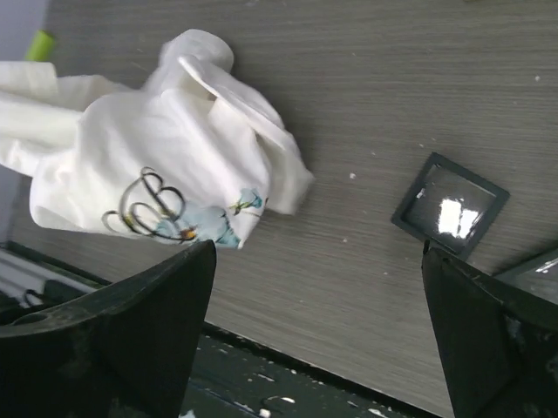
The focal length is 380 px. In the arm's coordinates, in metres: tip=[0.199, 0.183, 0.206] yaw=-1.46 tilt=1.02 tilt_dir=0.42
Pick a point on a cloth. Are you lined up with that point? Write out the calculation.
Cloth: at (160, 161)
Spot straight below the gripper: (420, 243)
Offset right in the picture ≈ -0.161 m
Offset up in the picture ≈ 0.061 m
Picture right, in the arm's axes = (cos(yaw), sin(yaw)) = (cos(-1.46), sin(-1.46)) = (0.111, -0.994)
Picture up, in the arm's axes = (-sin(yaw), cos(yaw)) = (0.994, 0.111)
Move = offset right * picture right + offset up * picture up = -0.161 * (0.111, -0.994) + 0.061 * (0.994, 0.111) = (0.043, 0.167) m
Target = tip + move = (0.199, 0.183) + (0.043, 0.167) = (0.242, 0.350) m
Length of the move = sqrt(0.043^2 + 0.167^2) = 0.172 m
Lined up (within 0.02 m)? 0.172 >= 0.02, so no
